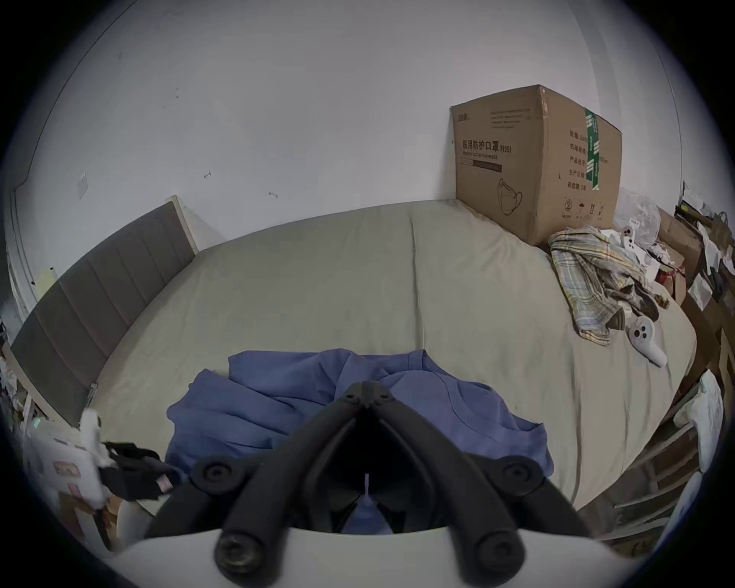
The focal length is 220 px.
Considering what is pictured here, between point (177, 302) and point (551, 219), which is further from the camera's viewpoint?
point (177, 302)

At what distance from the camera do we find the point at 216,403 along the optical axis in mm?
248

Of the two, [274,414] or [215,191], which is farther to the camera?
[215,191]

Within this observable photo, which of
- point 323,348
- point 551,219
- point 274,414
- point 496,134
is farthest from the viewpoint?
point 496,134

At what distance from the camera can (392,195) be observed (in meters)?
1.002

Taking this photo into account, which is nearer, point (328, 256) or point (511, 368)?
point (511, 368)

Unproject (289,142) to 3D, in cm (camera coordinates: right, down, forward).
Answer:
(-35.9, -69.9, 80.2)

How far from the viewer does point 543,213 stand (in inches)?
18.79

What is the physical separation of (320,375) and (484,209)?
2.871 ft

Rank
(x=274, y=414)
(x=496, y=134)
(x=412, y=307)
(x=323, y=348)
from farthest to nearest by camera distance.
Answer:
1. (x=496, y=134)
2. (x=412, y=307)
3. (x=323, y=348)
4. (x=274, y=414)

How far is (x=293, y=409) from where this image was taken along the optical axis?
0.244m

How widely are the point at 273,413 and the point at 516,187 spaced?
84.1 centimetres

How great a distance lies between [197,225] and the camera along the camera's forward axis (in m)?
0.952

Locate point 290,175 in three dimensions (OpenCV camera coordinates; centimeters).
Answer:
(-36.6, -56.6, 89.5)

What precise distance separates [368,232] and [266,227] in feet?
2.051

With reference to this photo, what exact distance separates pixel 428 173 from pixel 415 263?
70.2 cm

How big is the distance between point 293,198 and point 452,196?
2.685ft

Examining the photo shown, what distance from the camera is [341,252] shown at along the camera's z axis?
2.044 ft

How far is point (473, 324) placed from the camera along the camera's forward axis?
0.338 m

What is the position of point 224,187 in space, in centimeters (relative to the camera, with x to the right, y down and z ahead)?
(-72.7, -54.7, 86.9)

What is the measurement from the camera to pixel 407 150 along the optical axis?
876mm

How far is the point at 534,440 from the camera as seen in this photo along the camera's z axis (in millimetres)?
160

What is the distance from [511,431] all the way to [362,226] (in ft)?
2.469
